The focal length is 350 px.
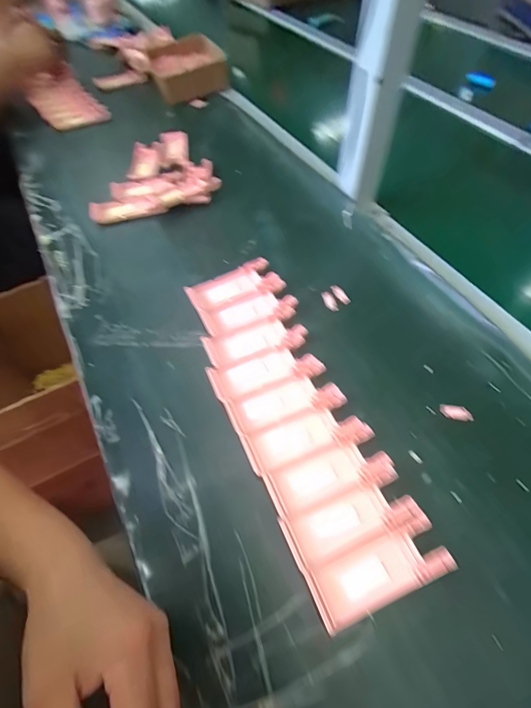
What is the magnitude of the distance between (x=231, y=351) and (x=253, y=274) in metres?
0.114

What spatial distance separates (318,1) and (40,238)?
123.0 centimetres

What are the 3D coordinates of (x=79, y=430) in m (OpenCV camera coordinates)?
(-0.351, 0.145, 0.663)

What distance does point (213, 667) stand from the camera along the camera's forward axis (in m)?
0.239

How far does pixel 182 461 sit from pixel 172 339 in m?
0.138

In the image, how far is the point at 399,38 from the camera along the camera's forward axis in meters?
0.343

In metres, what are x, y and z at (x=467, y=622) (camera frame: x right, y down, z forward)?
(0.143, 0.190, 0.248)

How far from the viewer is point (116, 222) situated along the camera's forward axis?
508 mm

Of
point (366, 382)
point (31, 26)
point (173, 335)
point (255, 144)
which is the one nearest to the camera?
point (366, 382)

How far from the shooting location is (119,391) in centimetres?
35.3

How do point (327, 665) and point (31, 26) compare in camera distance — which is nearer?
point (327, 665)

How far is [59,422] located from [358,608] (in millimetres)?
586

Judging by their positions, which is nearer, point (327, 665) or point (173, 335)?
point (327, 665)

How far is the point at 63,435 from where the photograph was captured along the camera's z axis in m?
0.653

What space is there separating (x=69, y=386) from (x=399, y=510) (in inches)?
21.49

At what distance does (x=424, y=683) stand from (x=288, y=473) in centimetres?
16.0

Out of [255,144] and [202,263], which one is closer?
[202,263]

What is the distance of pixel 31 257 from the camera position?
1.064 metres

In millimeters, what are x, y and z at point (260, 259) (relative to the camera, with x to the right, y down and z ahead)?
(-6, -119, 441)

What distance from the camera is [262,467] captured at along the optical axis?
30.5 centimetres

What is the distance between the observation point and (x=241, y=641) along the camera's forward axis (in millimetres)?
245

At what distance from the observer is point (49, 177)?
57.1cm

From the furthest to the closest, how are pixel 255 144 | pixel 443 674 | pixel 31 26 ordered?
pixel 31 26, pixel 255 144, pixel 443 674
